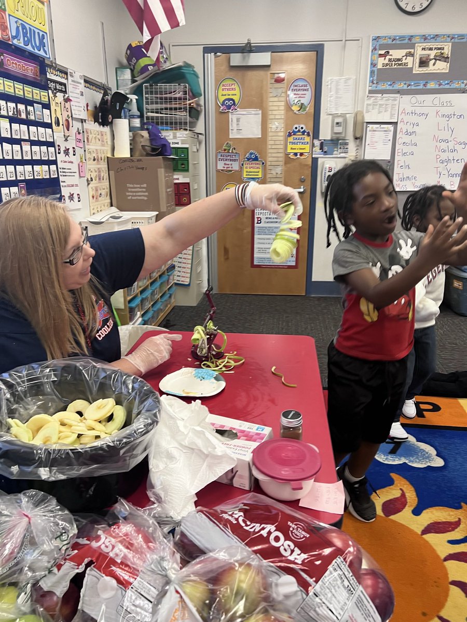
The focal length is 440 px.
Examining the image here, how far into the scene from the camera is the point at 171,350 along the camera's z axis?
133 centimetres

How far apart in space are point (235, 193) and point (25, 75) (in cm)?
152

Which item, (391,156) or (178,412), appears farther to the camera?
(391,156)

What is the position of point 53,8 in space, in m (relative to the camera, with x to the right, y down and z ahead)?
(-1.03, -1.73, 2.52)

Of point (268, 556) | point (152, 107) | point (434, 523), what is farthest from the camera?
point (152, 107)

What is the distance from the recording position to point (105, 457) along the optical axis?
2.05 ft

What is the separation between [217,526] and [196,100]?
3894 millimetres

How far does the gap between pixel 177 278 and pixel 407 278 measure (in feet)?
10.1

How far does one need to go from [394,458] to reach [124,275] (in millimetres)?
1428

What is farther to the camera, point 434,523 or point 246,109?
point 246,109

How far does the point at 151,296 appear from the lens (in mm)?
3365

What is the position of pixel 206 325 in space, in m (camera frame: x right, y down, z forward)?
(-0.08, 0.04, 1.33)

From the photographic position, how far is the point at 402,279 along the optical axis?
3.75ft

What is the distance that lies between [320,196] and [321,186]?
0.31 ft

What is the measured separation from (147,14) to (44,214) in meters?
2.38

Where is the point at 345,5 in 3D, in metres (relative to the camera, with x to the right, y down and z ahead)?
(0.93, -2.52, 3.64)

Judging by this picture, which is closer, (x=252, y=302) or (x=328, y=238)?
(x=328, y=238)

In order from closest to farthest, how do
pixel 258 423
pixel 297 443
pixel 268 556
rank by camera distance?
pixel 268 556 < pixel 297 443 < pixel 258 423

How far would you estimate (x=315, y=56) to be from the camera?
378cm

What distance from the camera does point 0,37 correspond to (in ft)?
6.45

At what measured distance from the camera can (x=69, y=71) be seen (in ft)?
8.65

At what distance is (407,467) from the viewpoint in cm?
190

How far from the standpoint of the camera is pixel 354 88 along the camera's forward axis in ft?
12.5
